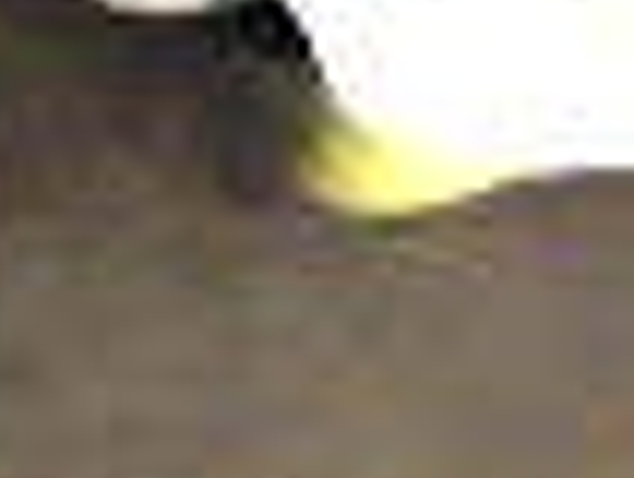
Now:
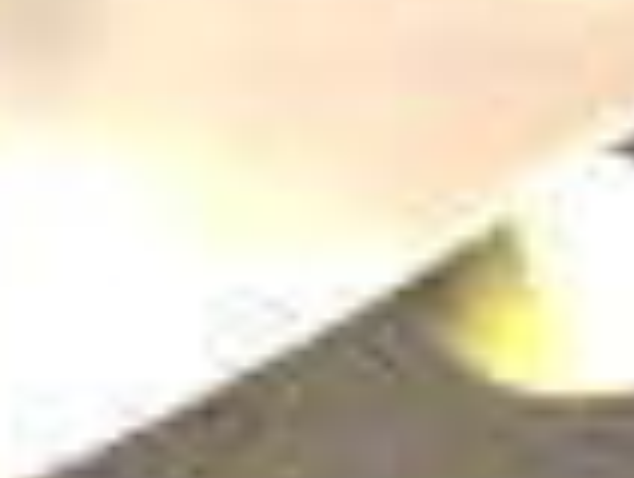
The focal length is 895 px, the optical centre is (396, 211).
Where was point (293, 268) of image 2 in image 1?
out of view
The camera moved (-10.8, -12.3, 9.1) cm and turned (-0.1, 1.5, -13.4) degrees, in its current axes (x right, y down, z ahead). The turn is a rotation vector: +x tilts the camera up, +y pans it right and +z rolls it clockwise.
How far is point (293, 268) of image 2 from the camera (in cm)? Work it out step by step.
Same point in image 1: out of view, so can't triangulate
Estimated depth ≈ 9.0 cm
